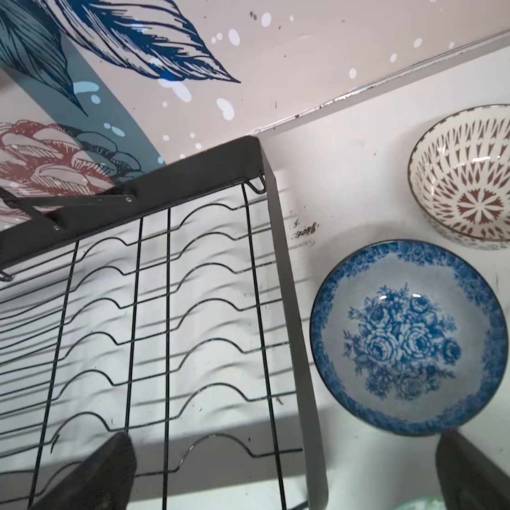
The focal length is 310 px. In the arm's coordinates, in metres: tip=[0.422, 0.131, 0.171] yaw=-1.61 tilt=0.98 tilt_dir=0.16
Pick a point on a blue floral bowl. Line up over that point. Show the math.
Blue floral bowl: at (410, 338)
Spot straight below the gripper: (342, 444)
Offset right in the image ≈ 0.059 m
Offset up in the image ≈ 0.067 m
Image right, in the arm's axes = (cos(yaw), sin(yaw)) = (cos(-1.61), sin(-1.61)) = (-0.039, -0.999)
Image up, in the arm's axes = (-sin(yaw), cos(yaw)) = (0.999, -0.039)
Move = offset right * image right + offset up * image up = 0.059 * (-0.039, -0.999) + 0.067 * (0.999, -0.039) = (0.065, -0.062) m
Target = tip + move = (0.422, 0.131) + (0.065, -0.062) = (0.487, 0.069) m
Length of the move = sqrt(0.065^2 + (-0.062)^2) = 0.090 m
Lined up to begin with (within 0.02 m)? 0.090 >= 0.02, so no
